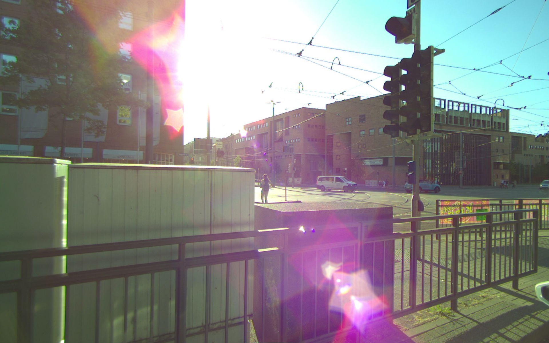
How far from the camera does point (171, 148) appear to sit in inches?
1070

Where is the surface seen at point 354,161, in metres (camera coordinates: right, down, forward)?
(17.45, -2.59, 63.25)

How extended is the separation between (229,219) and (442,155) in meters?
68.5

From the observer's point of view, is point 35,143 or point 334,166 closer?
point 35,143

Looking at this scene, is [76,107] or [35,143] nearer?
[76,107]

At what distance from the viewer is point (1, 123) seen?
21249 mm

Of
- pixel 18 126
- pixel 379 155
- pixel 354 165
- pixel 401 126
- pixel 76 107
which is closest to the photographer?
pixel 401 126

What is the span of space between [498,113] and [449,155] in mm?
25699

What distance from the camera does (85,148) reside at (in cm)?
2355

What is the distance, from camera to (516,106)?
1573 cm

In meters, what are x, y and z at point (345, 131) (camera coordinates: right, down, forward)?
(17.99, -10.60, 73.38)

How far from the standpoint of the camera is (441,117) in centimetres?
6878

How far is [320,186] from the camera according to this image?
36.0 metres

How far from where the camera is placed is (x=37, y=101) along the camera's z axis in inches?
524

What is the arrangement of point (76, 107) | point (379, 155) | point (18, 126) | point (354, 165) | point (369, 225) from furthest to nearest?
point (379, 155) > point (354, 165) > point (18, 126) > point (76, 107) > point (369, 225)

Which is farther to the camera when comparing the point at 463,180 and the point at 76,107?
the point at 463,180

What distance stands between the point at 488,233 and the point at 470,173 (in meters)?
71.7

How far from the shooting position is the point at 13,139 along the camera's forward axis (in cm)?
2160

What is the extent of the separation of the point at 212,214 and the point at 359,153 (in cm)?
6219

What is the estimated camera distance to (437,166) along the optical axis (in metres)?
64.9

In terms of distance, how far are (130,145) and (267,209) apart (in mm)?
18346

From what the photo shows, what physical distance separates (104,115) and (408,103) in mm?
21662

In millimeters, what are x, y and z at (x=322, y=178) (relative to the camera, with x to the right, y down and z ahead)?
(5821, 637, 35633)
